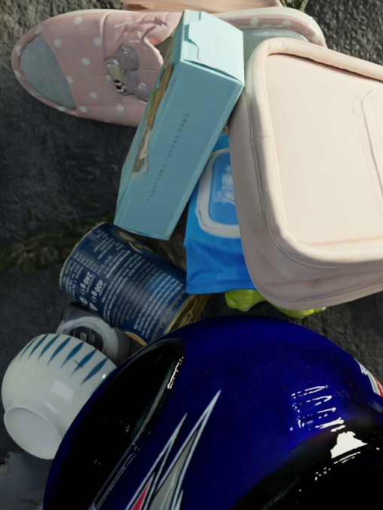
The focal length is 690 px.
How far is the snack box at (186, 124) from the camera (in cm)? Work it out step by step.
Edges: (222, 20), (139, 235)
Physical size ≈ 18.4 cm
Size in pixels = sqrt((222 - 139)^2 + (235 - 20)^2) = 230 px
Depth = focal length * physical size / size in pixels = 690 * 18.4 / 230 = 55.2 cm
